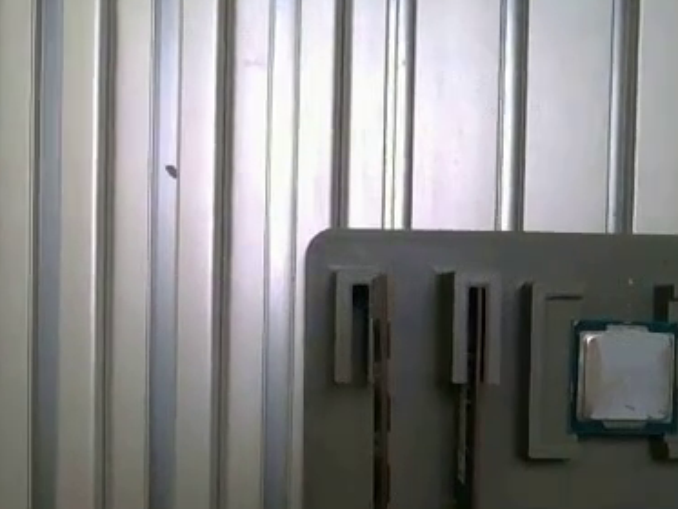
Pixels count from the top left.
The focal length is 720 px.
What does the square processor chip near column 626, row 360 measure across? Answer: 3.4 centimetres
